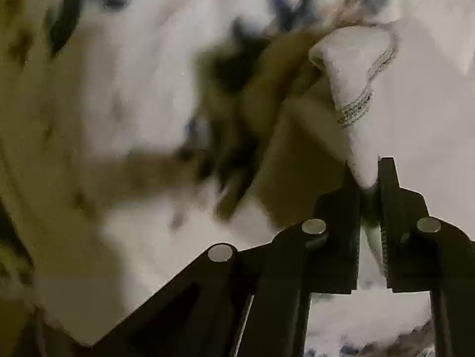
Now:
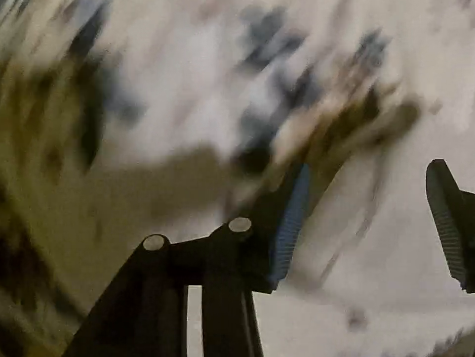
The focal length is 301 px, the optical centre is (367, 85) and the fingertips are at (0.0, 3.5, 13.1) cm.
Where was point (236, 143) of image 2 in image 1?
[221, 50]
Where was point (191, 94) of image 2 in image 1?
out of view
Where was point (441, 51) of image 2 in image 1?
[443, 12]
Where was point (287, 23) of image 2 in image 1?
out of view
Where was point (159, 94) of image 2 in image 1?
out of view
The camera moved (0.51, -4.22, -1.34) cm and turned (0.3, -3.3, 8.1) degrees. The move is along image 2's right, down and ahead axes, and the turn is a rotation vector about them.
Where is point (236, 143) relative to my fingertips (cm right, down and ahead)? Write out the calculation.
In image 1: (221, 50)
Lens distortion: too large to triangulate
Estimated depth ≈ 17.2 cm
Right of the camera ≈ -8.1 cm
Down from the camera ≈ 3.6 cm
From the fingertips = (right, down, depth) - fingertips = (-8.1, 3.6, 17.2) - (0.0, 3.5, 13.1) = (-8.1, 0.1, 4.1) cm
Between the fingers? no
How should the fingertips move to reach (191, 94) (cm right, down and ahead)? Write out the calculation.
In image 1: out of view, so can't triangulate
Estimated depth ≈ 16.2 cm
Right of the camera ≈ -10.8 cm
Down from the camera ≈ 0.6 cm
From the fingertips = (right, down, depth) - fingertips = (-10.8, 0.6, 16.2) - (0.0, 3.5, 13.1) = (-10.8, -2.9, 3.1) cm
Between the fingers? no
